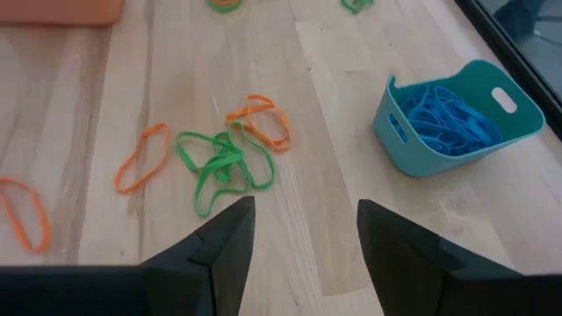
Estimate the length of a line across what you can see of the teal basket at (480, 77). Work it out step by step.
Physical span ≈ 16.0 cm
Opposite edges: (379, 137), (519, 87)
Span in the image = √((519 − 379)² + (137 − 87)²) = 149 px
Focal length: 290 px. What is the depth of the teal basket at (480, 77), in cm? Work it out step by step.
Depth = focal length × physical span ÷ span in the image = 290 × 16.0 ÷ 149 = 31.1 cm
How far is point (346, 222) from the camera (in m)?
0.264
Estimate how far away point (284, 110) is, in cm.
31.9
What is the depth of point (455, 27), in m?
0.448
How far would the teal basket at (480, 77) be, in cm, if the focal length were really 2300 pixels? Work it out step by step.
Depth = focal length × physical span ÷ span in the image = 2300 × 16.0 ÷ 149 = 247.0 cm
